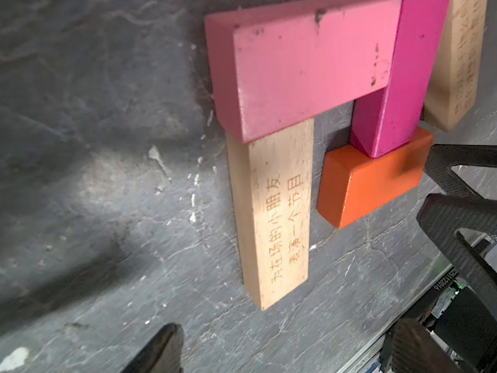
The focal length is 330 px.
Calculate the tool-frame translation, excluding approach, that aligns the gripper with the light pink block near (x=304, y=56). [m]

right by 0.004m / up by 0.072m

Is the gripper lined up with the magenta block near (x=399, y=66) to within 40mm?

no

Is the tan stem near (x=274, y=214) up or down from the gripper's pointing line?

up

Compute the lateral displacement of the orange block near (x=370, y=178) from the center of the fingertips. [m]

right by 0.034m

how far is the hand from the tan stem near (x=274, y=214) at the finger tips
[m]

0.036m

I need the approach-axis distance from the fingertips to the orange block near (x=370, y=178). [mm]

56mm

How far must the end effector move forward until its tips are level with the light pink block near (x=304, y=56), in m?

0.027m

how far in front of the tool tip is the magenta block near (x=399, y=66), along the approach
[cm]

5.6cm

